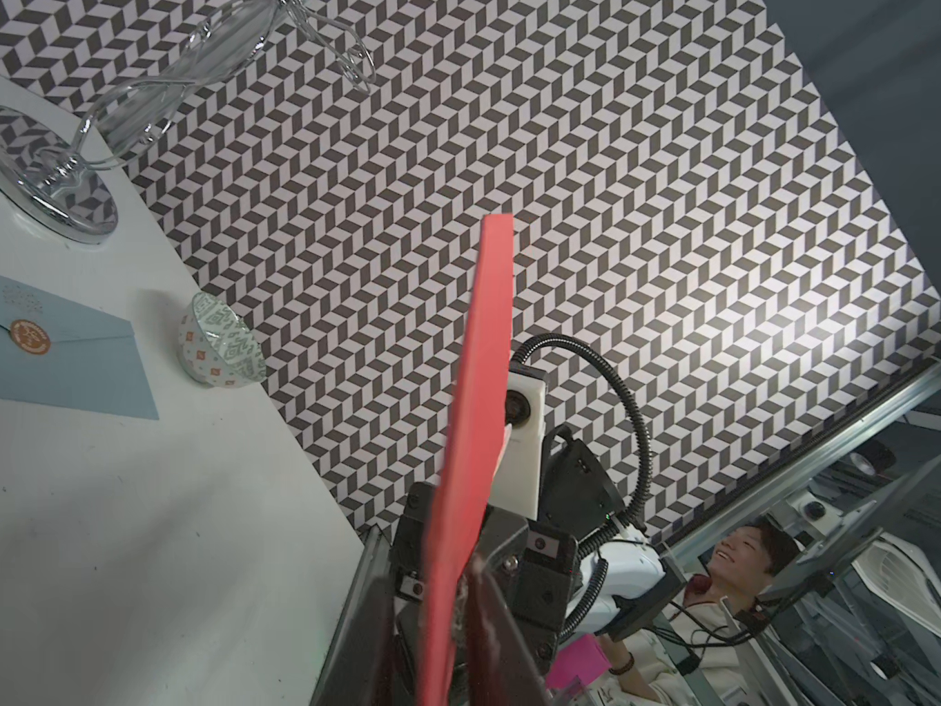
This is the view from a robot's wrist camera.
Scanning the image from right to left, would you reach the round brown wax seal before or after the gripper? after
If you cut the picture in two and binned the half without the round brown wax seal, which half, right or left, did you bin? right
